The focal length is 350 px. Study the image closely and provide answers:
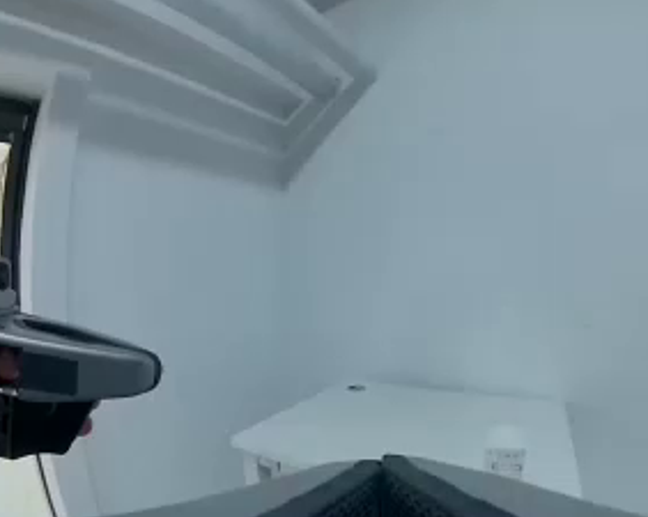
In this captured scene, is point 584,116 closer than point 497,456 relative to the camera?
No

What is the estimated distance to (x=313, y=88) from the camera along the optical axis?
158.2 cm

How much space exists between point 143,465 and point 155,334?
0.487 metres

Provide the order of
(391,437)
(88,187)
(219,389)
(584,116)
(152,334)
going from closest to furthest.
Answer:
1. (391,437)
2. (584,116)
3. (88,187)
4. (152,334)
5. (219,389)

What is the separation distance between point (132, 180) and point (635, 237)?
1713mm

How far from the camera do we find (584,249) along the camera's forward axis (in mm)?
903

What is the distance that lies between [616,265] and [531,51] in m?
0.822

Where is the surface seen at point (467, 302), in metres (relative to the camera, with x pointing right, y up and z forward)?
(0.499, -0.151, 1.138)

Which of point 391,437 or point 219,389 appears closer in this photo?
point 391,437

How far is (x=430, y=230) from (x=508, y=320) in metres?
0.433

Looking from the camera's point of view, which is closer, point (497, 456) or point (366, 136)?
point (497, 456)

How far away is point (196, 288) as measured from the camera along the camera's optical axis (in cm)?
138.7

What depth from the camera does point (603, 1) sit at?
2.811 feet

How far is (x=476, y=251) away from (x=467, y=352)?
362 mm

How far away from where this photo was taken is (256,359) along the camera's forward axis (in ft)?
5.057

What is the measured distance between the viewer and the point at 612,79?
0.853 m

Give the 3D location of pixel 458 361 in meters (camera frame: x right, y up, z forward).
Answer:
(0.473, -0.370, 1.141)

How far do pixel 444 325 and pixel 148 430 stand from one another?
1.160m

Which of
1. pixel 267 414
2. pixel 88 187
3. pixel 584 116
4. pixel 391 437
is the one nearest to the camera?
pixel 391 437

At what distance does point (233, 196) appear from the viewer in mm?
1556

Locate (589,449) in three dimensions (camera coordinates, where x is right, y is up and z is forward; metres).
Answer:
(0.839, -0.618, 0.822)

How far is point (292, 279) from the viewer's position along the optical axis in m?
1.671

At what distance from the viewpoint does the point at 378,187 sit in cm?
140.3
